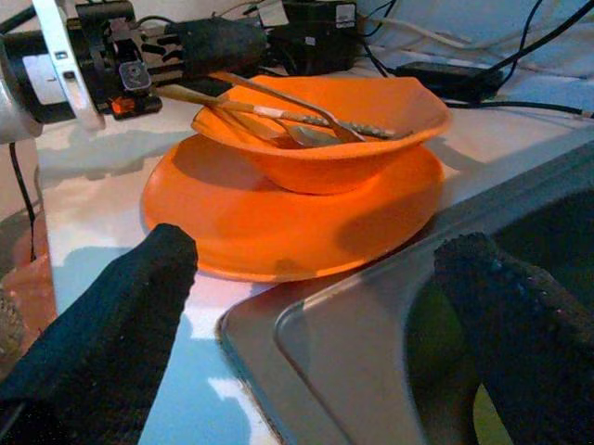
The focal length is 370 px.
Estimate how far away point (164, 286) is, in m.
0.080
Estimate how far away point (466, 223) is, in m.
0.254
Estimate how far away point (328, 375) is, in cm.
15.9
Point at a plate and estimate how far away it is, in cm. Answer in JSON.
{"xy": [256, 231], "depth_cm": 24.8}
